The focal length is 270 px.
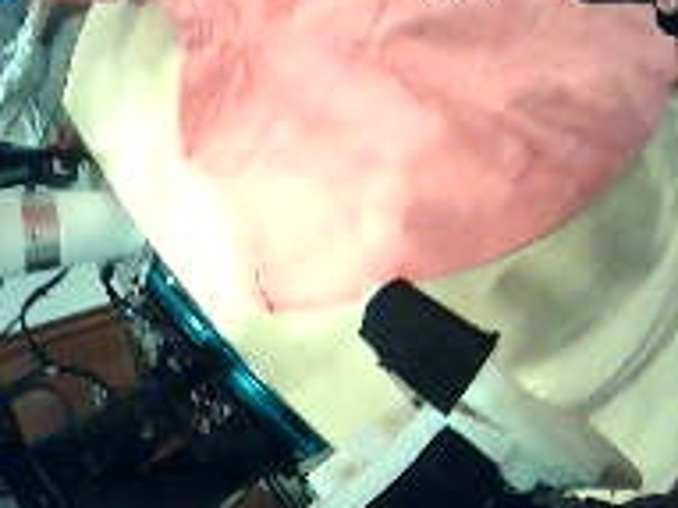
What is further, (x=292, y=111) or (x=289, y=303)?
(x=289, y=303)

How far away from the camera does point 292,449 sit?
0.267 meters

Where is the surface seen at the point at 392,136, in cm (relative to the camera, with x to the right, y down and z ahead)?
(2.9, -6.2, 13.5)

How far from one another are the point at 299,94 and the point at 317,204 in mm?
71

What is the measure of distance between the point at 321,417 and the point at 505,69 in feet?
0.818

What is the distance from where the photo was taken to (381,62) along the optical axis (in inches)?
5.09

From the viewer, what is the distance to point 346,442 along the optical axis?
0.179m

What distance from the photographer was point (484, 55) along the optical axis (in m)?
0.109

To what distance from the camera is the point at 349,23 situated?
0.130 meters

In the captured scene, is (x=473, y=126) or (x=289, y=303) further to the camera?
(x=289, y=303)

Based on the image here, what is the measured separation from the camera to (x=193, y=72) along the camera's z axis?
179 millimetres

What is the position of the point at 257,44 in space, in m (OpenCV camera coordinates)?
(-0.053, -0.151, 0.154)

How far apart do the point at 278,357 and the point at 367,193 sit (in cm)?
13.4

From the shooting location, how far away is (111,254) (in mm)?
266

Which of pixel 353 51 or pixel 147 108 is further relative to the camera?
pixel 147 108

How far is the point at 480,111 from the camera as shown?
0.116 metres

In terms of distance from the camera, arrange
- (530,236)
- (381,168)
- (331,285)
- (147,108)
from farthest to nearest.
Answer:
1. (147,108)
2. (331,285)
3. (381,168)
4. (530,236)

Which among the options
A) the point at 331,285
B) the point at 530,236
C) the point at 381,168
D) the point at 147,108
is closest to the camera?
the point at 530,236

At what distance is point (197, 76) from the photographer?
0.179 meters

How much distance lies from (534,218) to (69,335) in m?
1.793

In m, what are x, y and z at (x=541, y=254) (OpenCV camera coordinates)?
(0.101, 0.000, 0.117)

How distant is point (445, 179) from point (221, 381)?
329 millimetres

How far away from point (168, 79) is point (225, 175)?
13.3cm
